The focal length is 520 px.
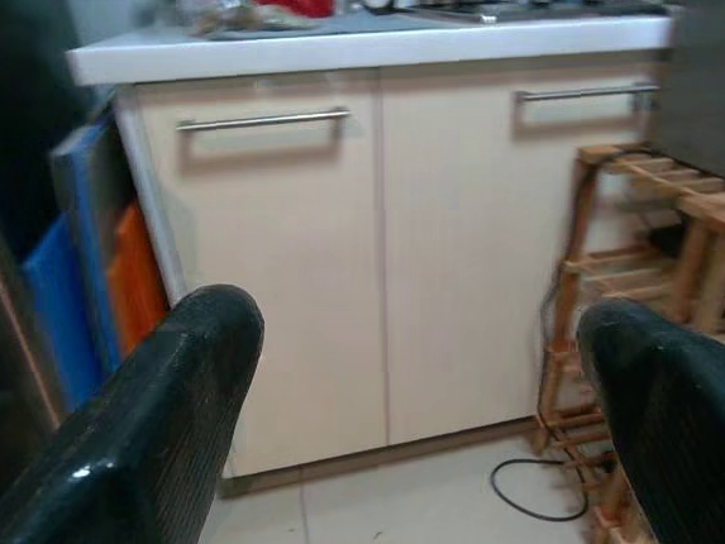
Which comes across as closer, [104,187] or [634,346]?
[634,346]

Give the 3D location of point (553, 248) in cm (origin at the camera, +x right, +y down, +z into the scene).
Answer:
(29.6, -3.6, 78.1)

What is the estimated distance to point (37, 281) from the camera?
0.456 meters

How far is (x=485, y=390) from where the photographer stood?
91.7cm

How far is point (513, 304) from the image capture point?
2.695 feet

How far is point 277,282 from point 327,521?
1.461 feet

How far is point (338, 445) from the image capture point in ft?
2.958

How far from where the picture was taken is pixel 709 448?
0.207 feet

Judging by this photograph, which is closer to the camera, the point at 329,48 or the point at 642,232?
the point at 329,48

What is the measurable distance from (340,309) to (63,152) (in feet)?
1.311

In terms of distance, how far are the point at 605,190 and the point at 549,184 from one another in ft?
0.267

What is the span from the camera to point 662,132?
663 mm

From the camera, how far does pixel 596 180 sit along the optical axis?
2.310 feet

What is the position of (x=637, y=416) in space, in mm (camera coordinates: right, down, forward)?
(44, 23, 79)

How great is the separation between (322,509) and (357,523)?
0.067 m

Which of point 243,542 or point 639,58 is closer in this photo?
point 639,58

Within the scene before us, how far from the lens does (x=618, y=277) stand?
727 millimetres
